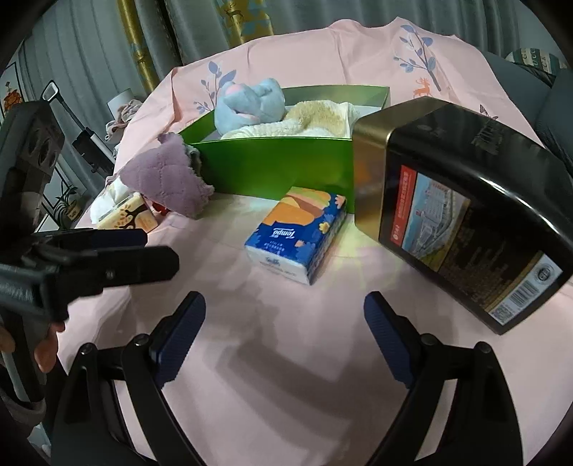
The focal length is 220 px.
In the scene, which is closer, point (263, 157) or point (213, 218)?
point (263, 157)

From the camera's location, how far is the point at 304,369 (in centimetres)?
11.0

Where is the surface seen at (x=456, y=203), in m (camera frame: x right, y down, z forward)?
(0.078, -0.014, 0.079)

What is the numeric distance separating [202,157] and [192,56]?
101.1cm

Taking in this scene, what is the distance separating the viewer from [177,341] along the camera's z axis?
74 millimetres

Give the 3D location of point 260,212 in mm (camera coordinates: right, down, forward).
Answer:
(-26, -22, 212)

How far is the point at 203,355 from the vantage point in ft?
0.41

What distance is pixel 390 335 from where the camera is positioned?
7.7 centimetres

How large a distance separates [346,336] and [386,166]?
0.10 metres

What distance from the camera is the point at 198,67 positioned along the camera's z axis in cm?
48.6

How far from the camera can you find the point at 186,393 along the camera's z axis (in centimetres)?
10.5

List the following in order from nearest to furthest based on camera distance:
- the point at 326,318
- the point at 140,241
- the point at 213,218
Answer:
the point at 326,318
the point at 140,241
the point at 213,218

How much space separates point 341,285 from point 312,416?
0.09 m

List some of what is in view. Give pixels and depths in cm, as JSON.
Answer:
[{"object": "black tin", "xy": [462, 222], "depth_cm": 8.0}, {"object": "plush elephant", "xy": [251, 104], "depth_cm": 20.8}, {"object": "green box", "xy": [279, 169], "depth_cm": 18.1}, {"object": "pink cloth", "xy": [272, 358], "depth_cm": 11.8}, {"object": "blue tissue pack", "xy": [297, 238], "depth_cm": 14.4}, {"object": "cream towel", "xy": [322, 118], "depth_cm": 23.9}]

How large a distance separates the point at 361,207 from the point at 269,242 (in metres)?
0.07

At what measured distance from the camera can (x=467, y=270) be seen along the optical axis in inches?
3.48

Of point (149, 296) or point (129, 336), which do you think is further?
point (149, 296)

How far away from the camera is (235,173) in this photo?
8.39 inches
